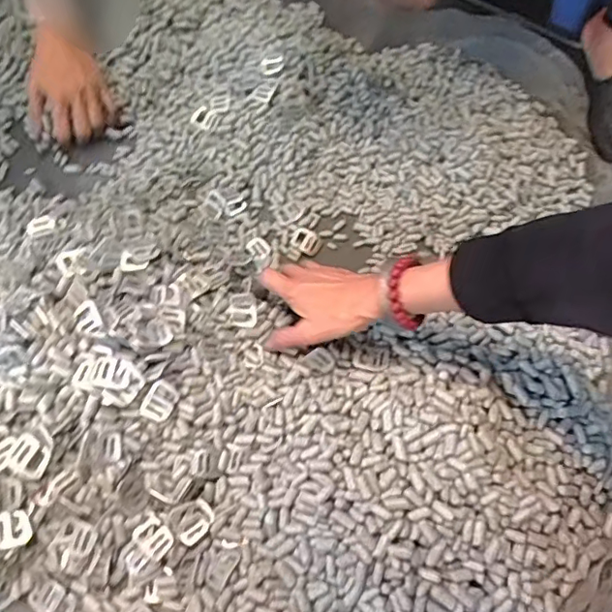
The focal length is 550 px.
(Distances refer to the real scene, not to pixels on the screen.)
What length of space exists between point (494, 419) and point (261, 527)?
0.22 metres

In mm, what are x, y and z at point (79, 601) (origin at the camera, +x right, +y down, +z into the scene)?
(-188, 245, 453)

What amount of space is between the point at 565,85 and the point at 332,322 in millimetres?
487

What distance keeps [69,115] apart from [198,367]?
37.1cm

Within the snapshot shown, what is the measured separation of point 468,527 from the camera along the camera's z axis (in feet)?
1.42

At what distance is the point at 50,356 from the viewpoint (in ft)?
1.52

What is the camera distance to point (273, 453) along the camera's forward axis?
0.49 metres

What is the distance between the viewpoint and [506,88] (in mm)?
705

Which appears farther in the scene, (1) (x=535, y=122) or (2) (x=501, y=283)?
(1) (x=535, y=122)

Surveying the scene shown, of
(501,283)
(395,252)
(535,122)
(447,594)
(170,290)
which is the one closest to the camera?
(501,283)

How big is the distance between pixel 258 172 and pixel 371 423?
13.45 inches

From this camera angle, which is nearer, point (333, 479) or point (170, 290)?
point (333, 479)

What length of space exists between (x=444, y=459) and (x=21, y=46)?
2.367 ft

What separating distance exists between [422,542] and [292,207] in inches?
14.80

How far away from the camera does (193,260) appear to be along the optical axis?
576 mm

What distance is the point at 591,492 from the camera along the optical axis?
1.559ft

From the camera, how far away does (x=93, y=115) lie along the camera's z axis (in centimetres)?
65.4

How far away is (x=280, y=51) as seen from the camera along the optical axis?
0.67 metres

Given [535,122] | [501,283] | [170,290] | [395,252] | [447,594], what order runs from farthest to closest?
[535,122] → [395,252] → [170,290] → [447,594] → [501,283]

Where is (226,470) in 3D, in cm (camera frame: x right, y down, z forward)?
(-7.2, 14.9, 49.4)

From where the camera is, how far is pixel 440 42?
29.34 inches

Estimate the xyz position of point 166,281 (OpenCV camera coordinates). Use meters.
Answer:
(-0.136, -0.024, 0.530)

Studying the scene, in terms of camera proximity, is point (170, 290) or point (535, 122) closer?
point (170, 290)
